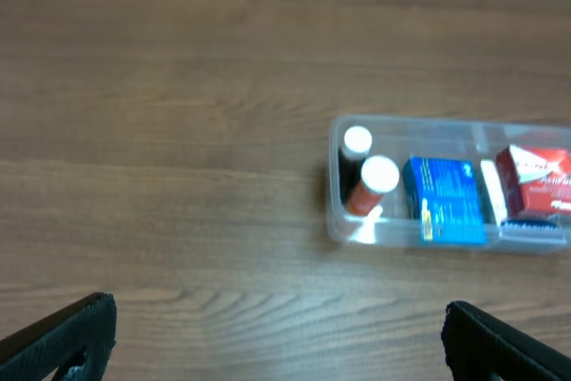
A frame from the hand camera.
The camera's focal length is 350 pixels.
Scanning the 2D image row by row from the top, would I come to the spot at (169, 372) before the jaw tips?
no
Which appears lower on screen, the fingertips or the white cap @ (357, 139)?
the fingertips
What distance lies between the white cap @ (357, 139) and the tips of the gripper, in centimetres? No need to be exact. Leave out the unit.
29
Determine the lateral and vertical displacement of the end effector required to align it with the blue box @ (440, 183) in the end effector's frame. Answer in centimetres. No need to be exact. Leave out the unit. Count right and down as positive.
[20, 11]
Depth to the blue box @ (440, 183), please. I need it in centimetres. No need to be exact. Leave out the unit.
43
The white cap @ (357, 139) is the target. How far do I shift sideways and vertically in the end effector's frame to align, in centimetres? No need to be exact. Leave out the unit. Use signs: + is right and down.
[8, 4]
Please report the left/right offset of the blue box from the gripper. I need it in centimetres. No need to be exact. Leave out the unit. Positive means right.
20
